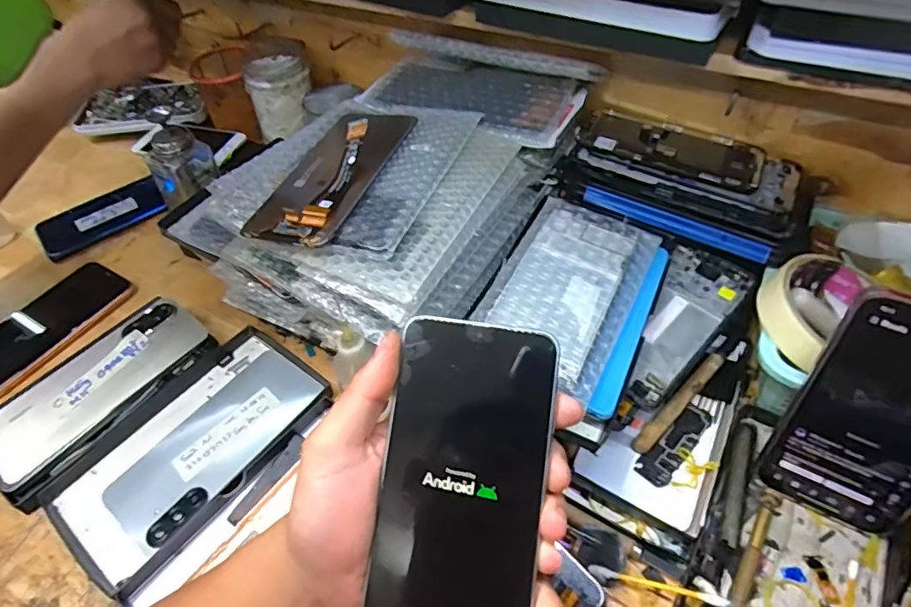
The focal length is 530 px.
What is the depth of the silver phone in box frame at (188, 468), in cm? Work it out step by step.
Edge pixels: (294, 356), (87, 574)
Physical span ≈ 23.1 cm
Apparent span = √((294 - 87)² + (574 - 356)²) = 301 px
Depth = focal length · physical span / apparent span = 530 · 23.1 / 301 = 40.7 cm
